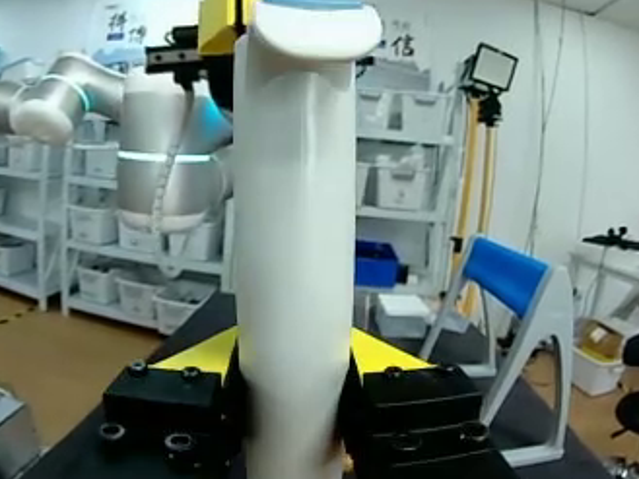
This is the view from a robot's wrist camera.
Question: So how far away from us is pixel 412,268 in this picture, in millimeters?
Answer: 2720 mm.

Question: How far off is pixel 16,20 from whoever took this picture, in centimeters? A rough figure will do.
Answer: 260 cm.

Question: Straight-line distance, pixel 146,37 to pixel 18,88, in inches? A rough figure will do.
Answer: 95 in.

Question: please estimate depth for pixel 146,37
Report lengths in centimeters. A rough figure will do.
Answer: 261 cm.

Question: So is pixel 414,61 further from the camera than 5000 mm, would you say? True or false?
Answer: False.

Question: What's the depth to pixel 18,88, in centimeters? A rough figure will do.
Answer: 63 cm.

